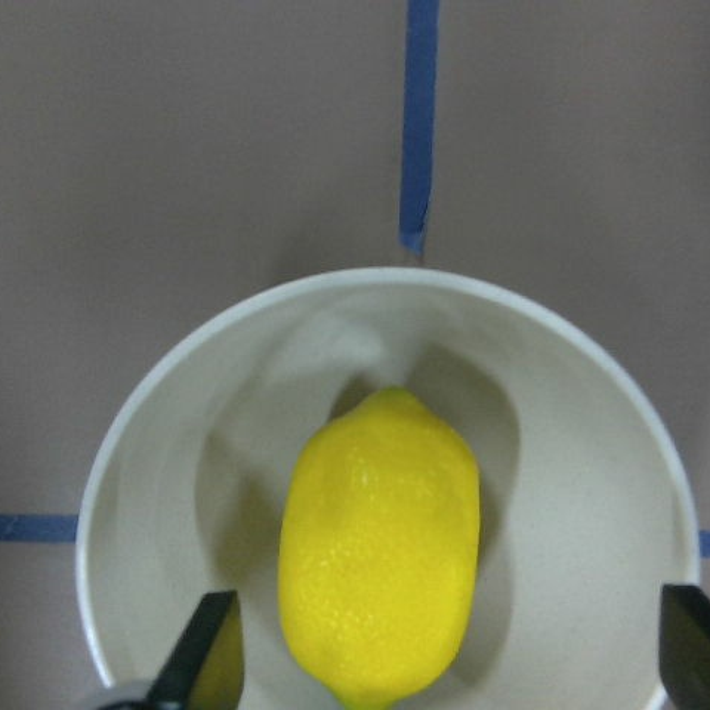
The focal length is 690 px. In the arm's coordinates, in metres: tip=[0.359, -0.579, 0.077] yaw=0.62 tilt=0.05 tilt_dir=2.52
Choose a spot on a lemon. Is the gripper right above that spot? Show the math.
Lemon: pixel (377, 570)
Spot straight below the gripper: (441, 569)
Offset right in the picture ≈ -0.017 m
Offset up in the picture ≈ 0.001 m
Picture right, in the arm's axes = (cos(yaw), sin(yaw)) = (cos(0.62), sin(0.62)) = (0.814, 0.581)
Picture up, in the arm's axes = (-sin(yaw), cos(yaw)) = (-0.581, 0.814)
Move = offset right × picture right + offset up × picture up = -0.017 × (0.814, 0.581) + 0.001 × (-0.581, 0.814) = (-0.014, -0.009) m
New position = tip + move = (0.359, -0.579) + (-0.014, -0.009) = (0.345, -0.588) m
Length of the move = √((-0.014)² + (-0.009)²) = 0.017 m
Lined up (within 0.02 m)? 0.017 < 0.02, so yes
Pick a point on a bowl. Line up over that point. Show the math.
Bowl: pixel (587, 511)
Spot straight below the gripper: (441, 569)
Offset right in the picture ≈ 0.045 m
Offset up in the picture ≈ 0.007 m
Picture right, in the arm's axes = (cos(yaw), sin(yaw)) = (cos(0.62), sin(0.62)) = (0.814, 0.581)
Picture up, in the arm's axes = (-sin(yaw), cos(yaw)) = (-0.581, 0.814)
Move = offset right × picture right + offset up × picture up = 0.045 × (0.814, 0.581) + 0.007 × (-0.581, 0.814) = (0.033, 0.032) m
New position = tip + move = (0.359, -0.579) + (0.033, 0.032) = (0.392, -0.547) m
Length of the move = √(0.033² + 0.032²) = 0.046 m
Already lined up (within 0.02 m)? 0.046 ≥ 0.02, so no
